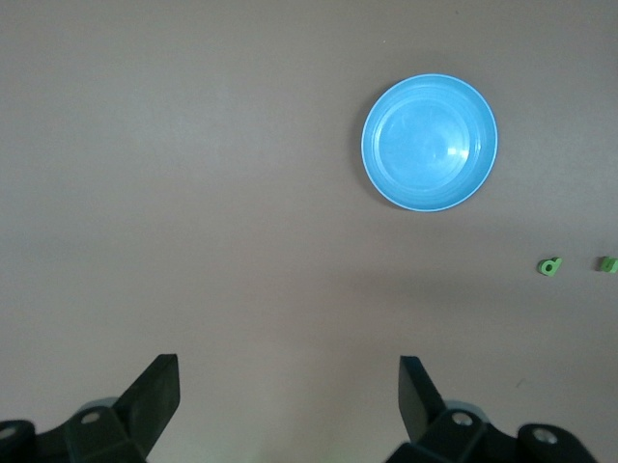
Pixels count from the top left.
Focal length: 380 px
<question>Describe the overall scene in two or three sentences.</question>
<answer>A round blue plate sits on a plain greyish-beige surface, with two small green pieces off to the right. The two dark fingers of a gripper reach in from the bottom of the view.</answer>
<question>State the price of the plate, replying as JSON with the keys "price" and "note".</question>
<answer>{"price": null, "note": "The price can't be told from the photo."}</answer>
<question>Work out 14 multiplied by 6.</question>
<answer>84</answer>
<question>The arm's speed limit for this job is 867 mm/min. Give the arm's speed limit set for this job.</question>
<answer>867 mm/min</answer>
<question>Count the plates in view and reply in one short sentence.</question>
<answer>There is one plate.</answer>
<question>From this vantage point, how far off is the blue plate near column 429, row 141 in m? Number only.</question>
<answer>0.568</answer>
